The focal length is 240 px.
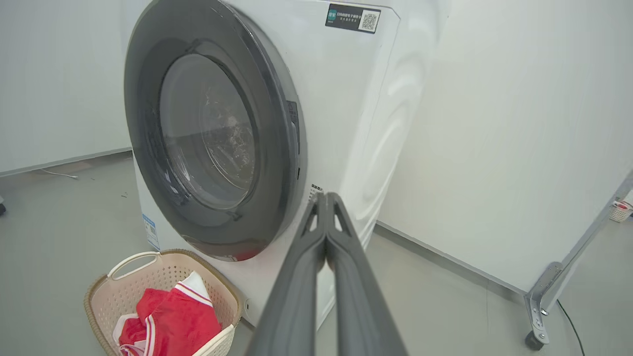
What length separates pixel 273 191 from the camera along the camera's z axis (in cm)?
35.8

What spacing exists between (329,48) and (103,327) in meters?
0.60

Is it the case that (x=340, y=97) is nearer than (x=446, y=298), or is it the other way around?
(x=340, y=97)

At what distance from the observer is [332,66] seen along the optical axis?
289mm

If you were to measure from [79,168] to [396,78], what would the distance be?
1.37 m

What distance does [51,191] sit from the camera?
2.900 ft

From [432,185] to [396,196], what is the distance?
13.5 centimetres

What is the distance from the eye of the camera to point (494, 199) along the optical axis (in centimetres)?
74.7

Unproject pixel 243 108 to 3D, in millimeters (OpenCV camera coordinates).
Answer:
(-118, -143, 386)

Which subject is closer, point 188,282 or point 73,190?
point 188,282

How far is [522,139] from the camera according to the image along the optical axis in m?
0.66

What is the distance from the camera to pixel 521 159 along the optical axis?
0.68 meters

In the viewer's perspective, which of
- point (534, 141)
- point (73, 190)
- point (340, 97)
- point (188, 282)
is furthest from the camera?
point (73, 190)

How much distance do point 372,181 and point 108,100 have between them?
1.22m

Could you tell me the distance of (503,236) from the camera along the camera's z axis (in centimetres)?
76.9

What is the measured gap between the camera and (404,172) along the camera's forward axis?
0.87m

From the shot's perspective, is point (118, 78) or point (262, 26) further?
point (118, 78)

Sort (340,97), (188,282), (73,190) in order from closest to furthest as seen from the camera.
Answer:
(340,97) → (188,282) → (73,190)

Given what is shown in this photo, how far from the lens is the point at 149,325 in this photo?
0.42 m

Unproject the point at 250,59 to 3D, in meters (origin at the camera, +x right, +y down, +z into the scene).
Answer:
(-0.082, -0.173, 0.301)

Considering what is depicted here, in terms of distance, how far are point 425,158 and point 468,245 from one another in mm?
341

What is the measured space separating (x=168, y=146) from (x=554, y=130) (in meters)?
0.95

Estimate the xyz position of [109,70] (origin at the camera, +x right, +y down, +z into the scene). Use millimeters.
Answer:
(-874, -537, 985)
